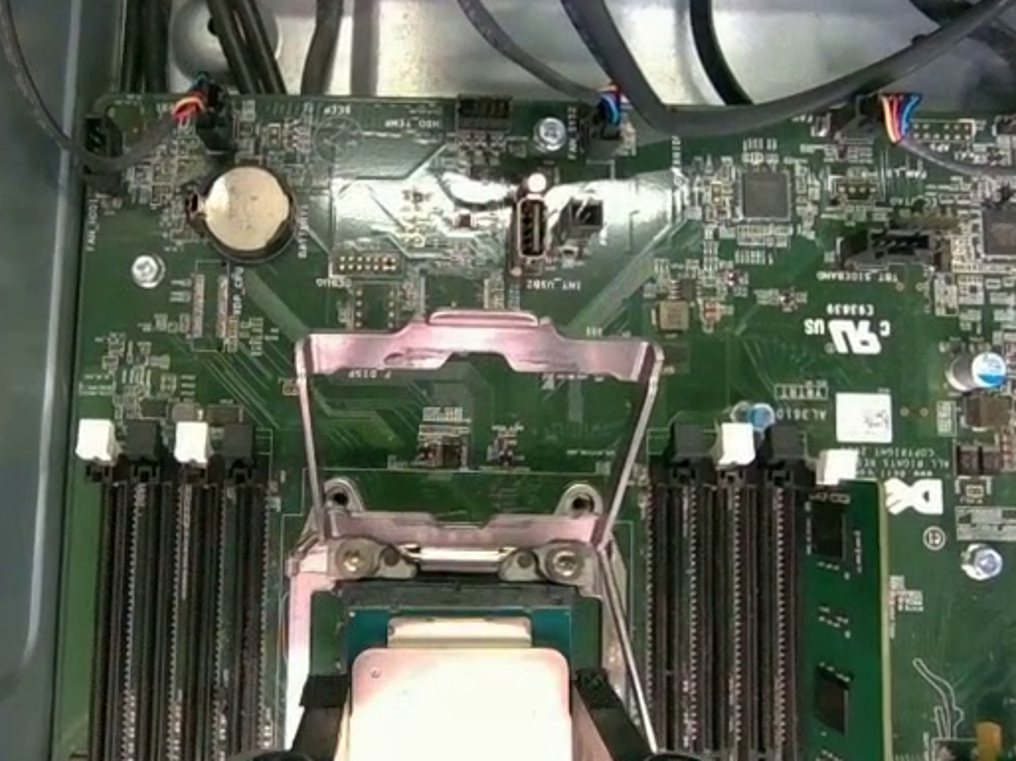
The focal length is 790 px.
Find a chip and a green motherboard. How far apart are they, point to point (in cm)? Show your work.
Chip: at (1005, 224), depth ≈ 18.6 cm
Green motherboard: at (839, 595), depth ≈ 15.9 cm
Offset across the image ≈ 9.8 cm
Depth offset = 18.6 − 15.9 = 2.7 cm
Total distance = √(offset across the image² + depth offset²) = √(9.8² + 2.7²) = 10.2 cm
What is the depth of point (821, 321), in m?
0.184
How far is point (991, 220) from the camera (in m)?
0.186
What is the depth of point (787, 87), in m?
0.203
